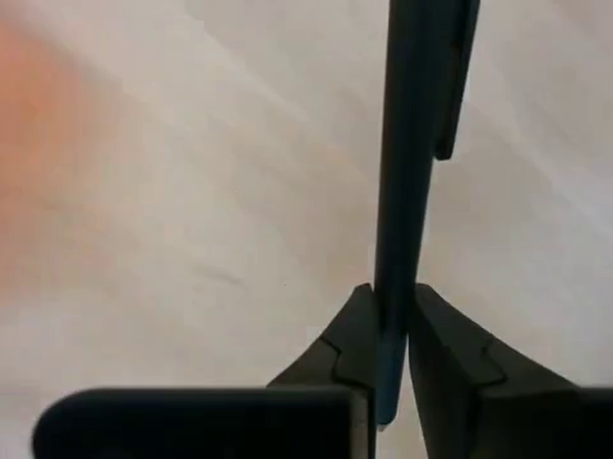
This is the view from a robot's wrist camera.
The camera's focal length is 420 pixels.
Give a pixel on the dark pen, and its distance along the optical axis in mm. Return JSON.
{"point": [414, 115], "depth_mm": 76}
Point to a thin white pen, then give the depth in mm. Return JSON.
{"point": null, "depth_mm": null}
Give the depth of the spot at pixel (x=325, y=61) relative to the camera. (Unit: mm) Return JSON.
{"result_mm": 166}
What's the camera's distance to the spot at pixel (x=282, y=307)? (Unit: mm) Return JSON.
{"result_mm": 193}
